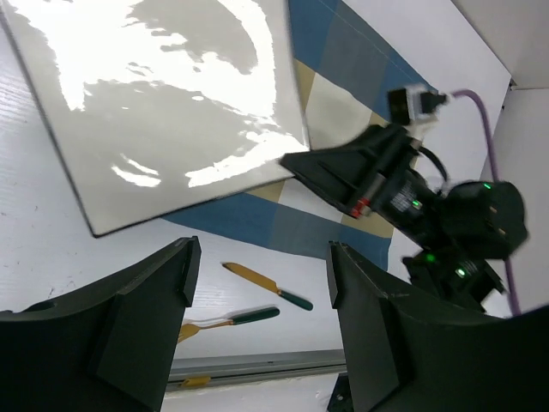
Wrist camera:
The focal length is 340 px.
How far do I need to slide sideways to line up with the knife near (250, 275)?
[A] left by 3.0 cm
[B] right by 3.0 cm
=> [A] left by 3.0 cm
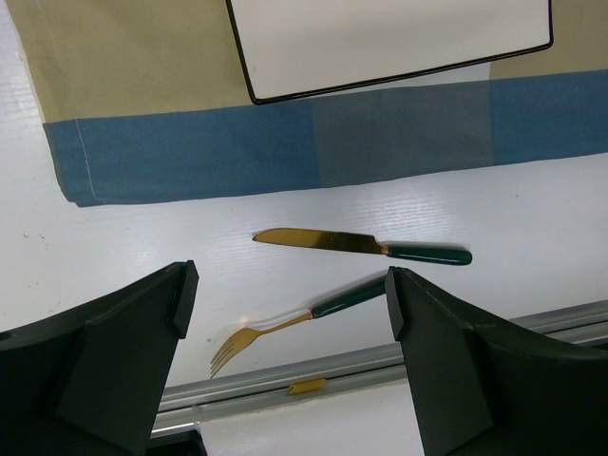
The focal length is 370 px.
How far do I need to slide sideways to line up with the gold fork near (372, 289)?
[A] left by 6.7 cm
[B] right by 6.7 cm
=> [B] right by 6.7 cm
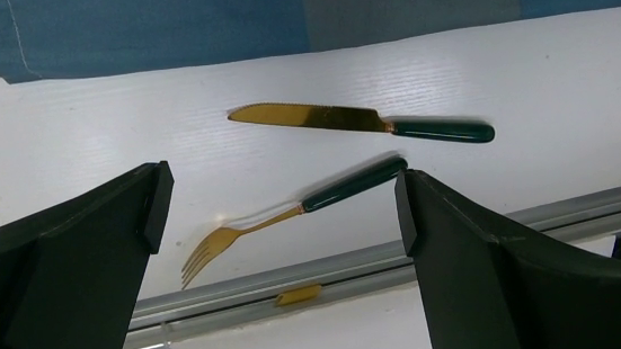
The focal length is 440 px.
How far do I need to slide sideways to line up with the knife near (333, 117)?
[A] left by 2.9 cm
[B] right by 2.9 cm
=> [B] right by 2.9 cm
